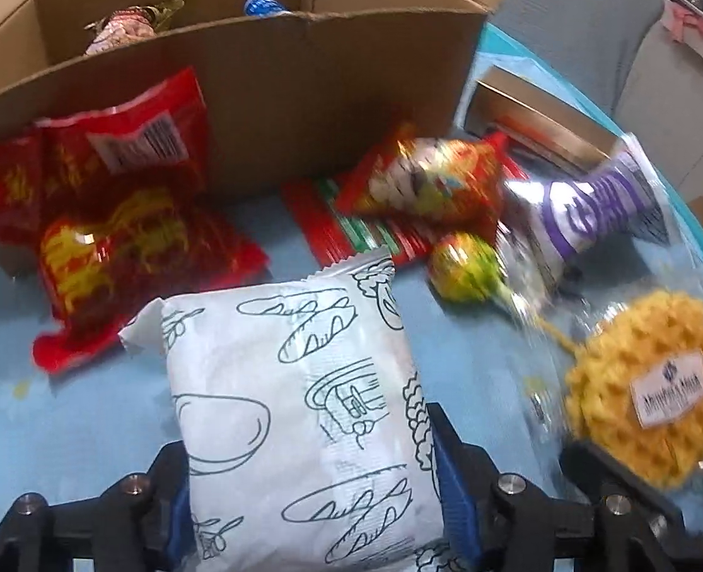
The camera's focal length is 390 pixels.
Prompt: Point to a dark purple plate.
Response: I don't see any dark purple plate in this image.

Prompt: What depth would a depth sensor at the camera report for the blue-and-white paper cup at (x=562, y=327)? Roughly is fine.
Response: No blue-and-white paper cup in view, so I can't say.

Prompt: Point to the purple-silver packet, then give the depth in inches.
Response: (x=592, y=208), 5 inches

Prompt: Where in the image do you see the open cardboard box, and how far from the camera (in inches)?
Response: (x=208, y=38), 3 inches

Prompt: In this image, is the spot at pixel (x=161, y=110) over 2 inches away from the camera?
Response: yes

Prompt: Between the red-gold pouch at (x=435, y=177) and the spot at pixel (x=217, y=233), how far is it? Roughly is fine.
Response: Best guess: 3 inches.

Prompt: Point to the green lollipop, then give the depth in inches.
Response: (x=466, y=274), 5 inches

